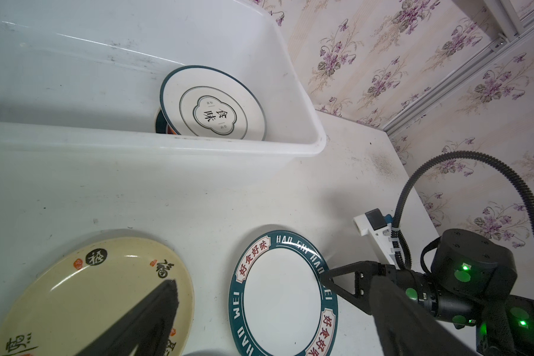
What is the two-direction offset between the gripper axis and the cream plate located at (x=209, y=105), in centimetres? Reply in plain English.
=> To center the cream plate located at (x=209, y=105) on the tool axis, the gripper moves 11.6 centimetres left and 3.3 centimetres up.
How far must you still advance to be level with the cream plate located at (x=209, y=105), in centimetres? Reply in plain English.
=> Along where the gripper points, the separation between its tips and the cream plate located at (x=209, y=105) is 30.1 centimetres.
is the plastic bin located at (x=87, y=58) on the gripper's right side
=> No
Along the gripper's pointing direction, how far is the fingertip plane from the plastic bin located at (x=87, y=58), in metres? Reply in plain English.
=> In the pointing direction, the distance still to close between the jaws and the plastic bin located at (x=87, y=58) is 0.302 metres.
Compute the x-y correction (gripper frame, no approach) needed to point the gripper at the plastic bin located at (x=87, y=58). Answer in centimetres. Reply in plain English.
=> Aligning the claw with the plastic bin located at (x=87, y=58) in the gripper's own frame takes 30.3 centimetres left and 10.1 centimetres up.
